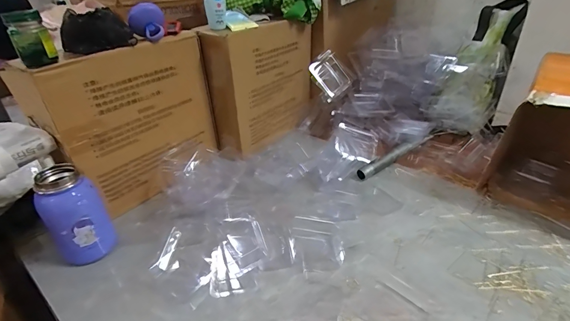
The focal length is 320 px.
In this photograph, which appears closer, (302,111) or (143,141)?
(143,141)

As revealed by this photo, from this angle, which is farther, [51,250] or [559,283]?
[51,250]

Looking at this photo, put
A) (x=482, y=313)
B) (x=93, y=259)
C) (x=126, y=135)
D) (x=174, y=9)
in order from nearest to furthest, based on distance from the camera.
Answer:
1. (x=482, y=313)
2. (x=93, y=259)
3. (x=126, y=135)
4. (x=174, y=9)

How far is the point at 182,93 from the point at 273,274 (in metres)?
0.384

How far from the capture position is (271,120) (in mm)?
767

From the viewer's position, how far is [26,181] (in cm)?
62.6

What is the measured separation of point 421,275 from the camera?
0.446 m

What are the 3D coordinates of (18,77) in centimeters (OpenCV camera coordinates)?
(-37.0, -11.5, 44.4)

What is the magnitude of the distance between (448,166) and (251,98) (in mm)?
444

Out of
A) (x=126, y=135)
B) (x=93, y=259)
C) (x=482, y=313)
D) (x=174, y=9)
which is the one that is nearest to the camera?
(x=482, y=313)

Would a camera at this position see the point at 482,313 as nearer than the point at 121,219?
Yes

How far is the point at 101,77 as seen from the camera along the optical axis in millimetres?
493

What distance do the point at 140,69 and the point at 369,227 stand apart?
47.0 centimetres

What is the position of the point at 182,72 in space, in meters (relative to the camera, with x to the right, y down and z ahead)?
(-0.198, -0.169, 0.615)

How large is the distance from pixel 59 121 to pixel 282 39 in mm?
455

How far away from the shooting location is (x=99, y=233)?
18.94 inches

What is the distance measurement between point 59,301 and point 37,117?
0.272 m

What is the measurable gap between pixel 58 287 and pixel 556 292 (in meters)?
0.671

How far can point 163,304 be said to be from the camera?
421 mm

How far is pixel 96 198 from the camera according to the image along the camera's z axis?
47.1cm

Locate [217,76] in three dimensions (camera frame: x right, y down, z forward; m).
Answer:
(-0.137, -0.169, 0.646)

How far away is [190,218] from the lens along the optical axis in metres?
0.549

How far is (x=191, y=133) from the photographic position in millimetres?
669
